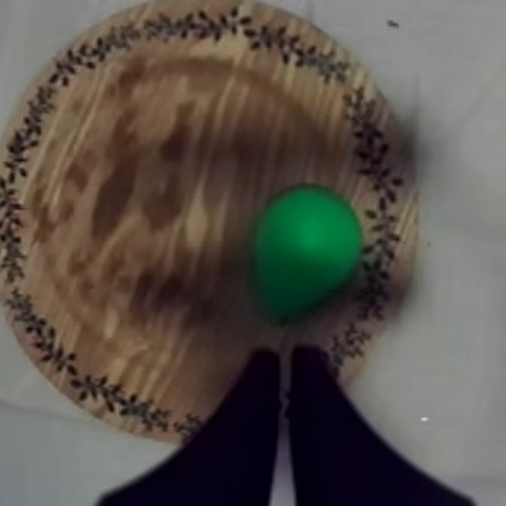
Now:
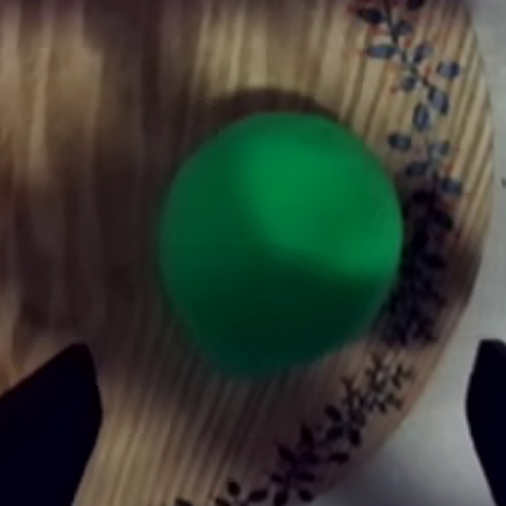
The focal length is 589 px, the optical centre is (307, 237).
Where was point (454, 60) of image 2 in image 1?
[399, 177]
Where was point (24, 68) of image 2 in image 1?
[198, 157]
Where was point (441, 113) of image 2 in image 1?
[392, 202]
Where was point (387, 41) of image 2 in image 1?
[368, 166]
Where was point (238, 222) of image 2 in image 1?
[292, 218]
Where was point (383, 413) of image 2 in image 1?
[352, 359]
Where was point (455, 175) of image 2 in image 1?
[397, 232]
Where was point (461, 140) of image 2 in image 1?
[400, 215]
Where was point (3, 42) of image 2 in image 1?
[190, 143]
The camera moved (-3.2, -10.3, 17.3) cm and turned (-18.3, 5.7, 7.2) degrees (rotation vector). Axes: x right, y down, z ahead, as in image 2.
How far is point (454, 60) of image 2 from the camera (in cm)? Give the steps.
Same point in image 1: (399, 177)
Lens distortion: too large to triangulate
Depth by eye ~ 16.2 cm
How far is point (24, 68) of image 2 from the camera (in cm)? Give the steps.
Same point in image 1: (198, 157)
Lens distortion: too large to triangulate
Depth by eye ~ 16.3 cm
